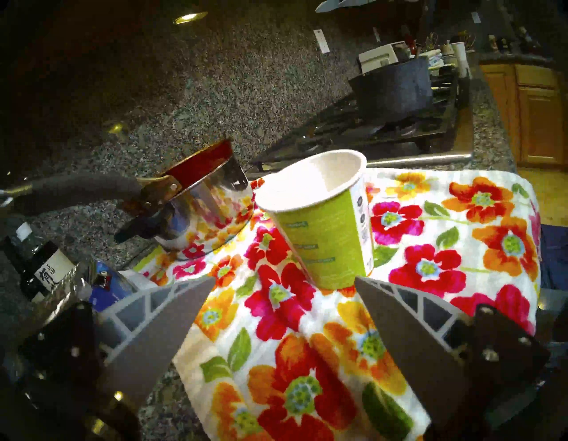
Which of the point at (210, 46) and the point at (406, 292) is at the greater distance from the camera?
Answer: The point at (210, 46).
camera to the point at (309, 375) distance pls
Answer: 13.3 cm.
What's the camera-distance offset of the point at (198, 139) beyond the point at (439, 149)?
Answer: 27.6 cm.
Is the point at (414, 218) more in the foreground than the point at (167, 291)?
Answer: Nope.
